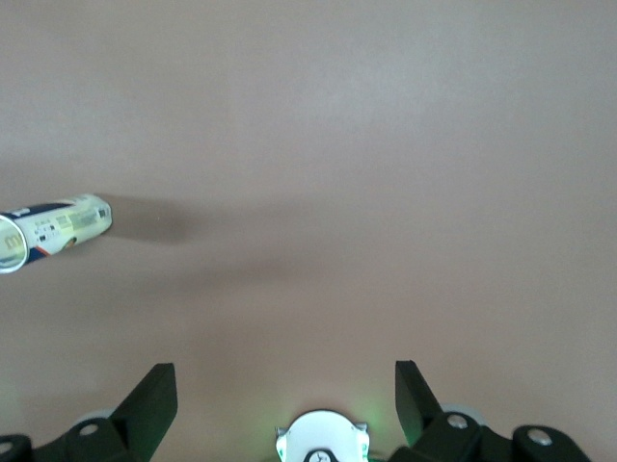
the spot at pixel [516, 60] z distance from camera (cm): 58
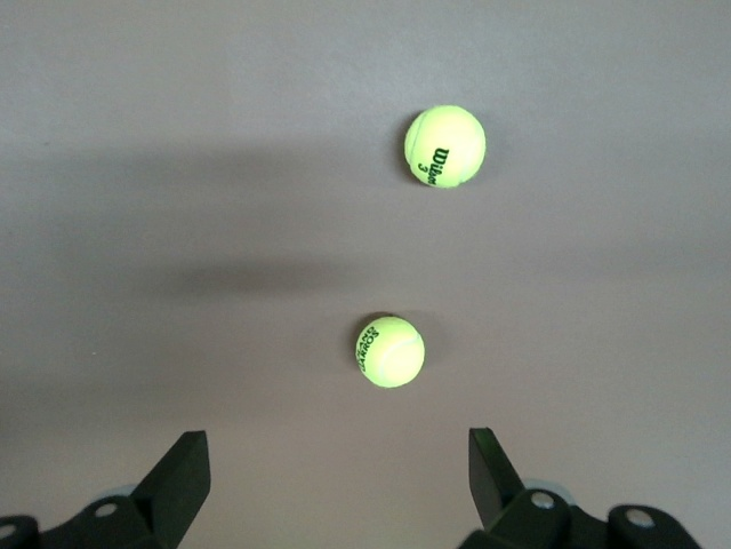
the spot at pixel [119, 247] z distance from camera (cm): 41
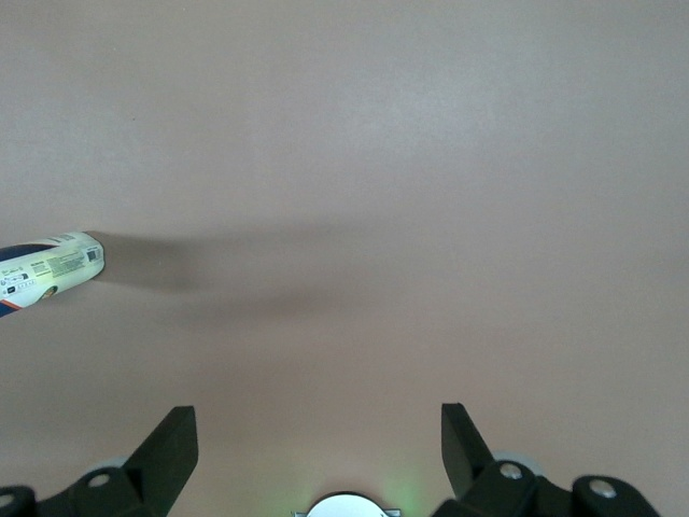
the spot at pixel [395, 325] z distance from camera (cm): 63
